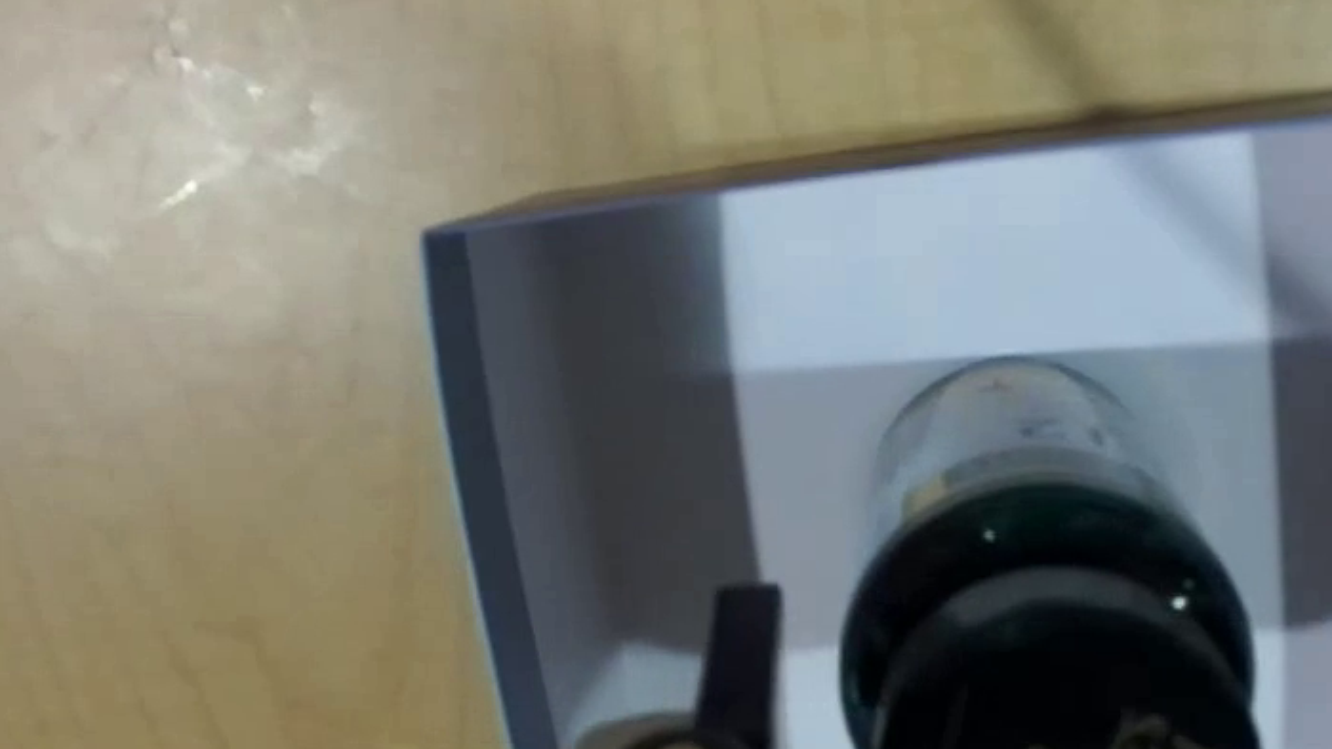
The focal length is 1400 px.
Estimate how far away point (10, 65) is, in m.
0.231
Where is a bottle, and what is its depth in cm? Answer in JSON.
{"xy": [1045, 645], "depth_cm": 13.6}
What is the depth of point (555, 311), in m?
0.236
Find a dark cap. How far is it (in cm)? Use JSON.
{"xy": [1062, 730], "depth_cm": 13.7}
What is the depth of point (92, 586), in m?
0.259
